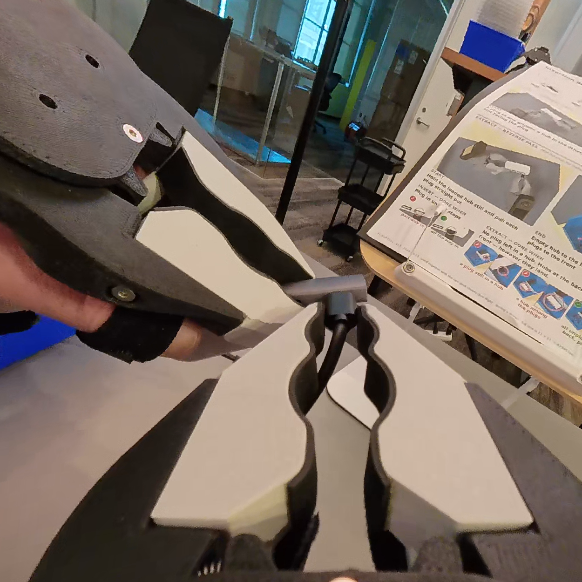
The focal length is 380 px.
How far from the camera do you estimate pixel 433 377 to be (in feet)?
0.294

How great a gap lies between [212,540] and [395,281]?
0.357 metres

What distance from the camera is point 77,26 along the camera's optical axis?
136 millimetres

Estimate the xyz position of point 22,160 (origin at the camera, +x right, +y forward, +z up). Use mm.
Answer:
(-59, 100, 28)

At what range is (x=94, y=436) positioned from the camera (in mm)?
320

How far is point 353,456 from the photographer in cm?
36.9

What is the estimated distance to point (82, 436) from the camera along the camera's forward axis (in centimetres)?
31.8

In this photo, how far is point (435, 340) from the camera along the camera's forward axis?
2.087 ft

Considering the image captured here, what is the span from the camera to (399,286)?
0.386 meters

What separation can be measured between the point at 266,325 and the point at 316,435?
0.283 m

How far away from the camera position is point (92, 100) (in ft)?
0.405

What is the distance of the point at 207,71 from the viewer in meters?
1.133

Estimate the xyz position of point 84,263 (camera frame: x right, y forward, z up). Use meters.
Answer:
(-0.050, 0.104, 0.005)

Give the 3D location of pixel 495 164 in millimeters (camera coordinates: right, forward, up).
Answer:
(231, 414, 137)
